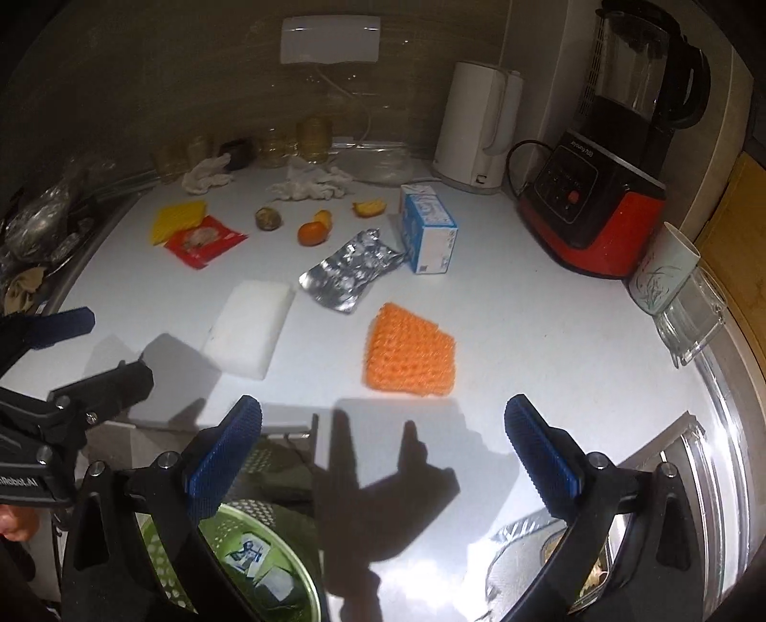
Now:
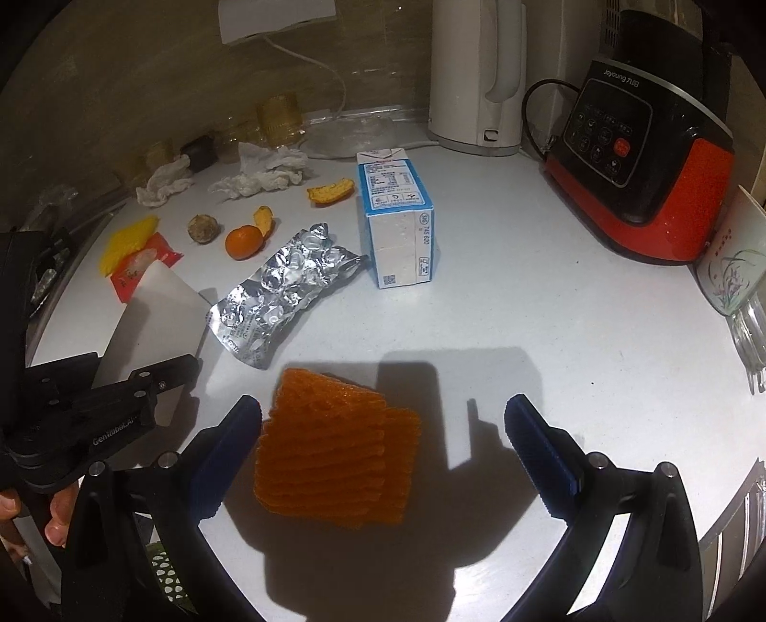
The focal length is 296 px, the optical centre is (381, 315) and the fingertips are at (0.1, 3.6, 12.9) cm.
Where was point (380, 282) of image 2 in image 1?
[417, 269]
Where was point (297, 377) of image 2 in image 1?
[394, 311]
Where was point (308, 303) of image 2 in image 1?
[372, 278]
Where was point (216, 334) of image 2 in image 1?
[307, 291]
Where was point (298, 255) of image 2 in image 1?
[360, 247]
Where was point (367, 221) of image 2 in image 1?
[421, 231]
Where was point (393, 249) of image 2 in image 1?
[430, 250]
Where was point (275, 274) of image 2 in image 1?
[346, 257]
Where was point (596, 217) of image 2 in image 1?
[550, 242]
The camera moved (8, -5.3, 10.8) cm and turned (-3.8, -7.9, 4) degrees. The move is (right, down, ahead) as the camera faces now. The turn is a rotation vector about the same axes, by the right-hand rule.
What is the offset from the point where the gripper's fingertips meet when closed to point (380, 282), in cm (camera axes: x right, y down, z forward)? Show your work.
In image 1: (417, 269)
Lens distortion: small
Without the rotation = (417, 269) rotated by (3.8, 7.9, -4) degrees = (456, 243)
Parallax in x = 456 - 380 = 76 px
Pixels from centre = 456 - 381 = 75 px
Depth = (focal length * move right - pixels from centre * move ahead) / parallax = (296 * 8 - 75 * 10.8) / 76 = (2368 - 810) / 76 = 1558 / 76 = 20.5 cm
Right of the camera = (x - centre x) * depth / focal length = (380 - 381) * 20.5 / 296 = -0.1 cm
Down from the camera = (y - centre y) * depth / focal length = (282 - 315) * 20.5 / 296 = -2.3 cm
Offset = (right, down, depth) - fingertips = (-0.1, -2.3, 20.5) - (0.1, 3.6, 12.9) = (-0.2, -5.9, 7.6) cm
If I closed now, would that point be between the fingertips? no
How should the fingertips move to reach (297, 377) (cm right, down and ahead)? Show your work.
In image 1: (394, 311)
Lens distortion: small
Without the rotation = (394, 311) rotated by (3.8, 7.9, -4) degrees = (434, 289)
Parallax in x = 434 - 297 = 137 px
Pixels from centre = 434 - 381 = 53 px
Depth = (focal length * move right - pixels from centre * move ahead) / parallax = (296 * 8 - 53 * 10.8) / 137 = (2368 - 572.4) / 137 = 1795.6 / 137 = 13.1 cm
Right of the camera: about -3.9 cm
Down from the camera: about 2.9 cm
Offset = (right, down, depth) - fingertips = (-3.9, 2.9, 13.1) - (0.1, 3.6, 12.9) = (-4.0, -0.7, 0.2) cm
If I closed now, would that point be between the fingertips? maybe
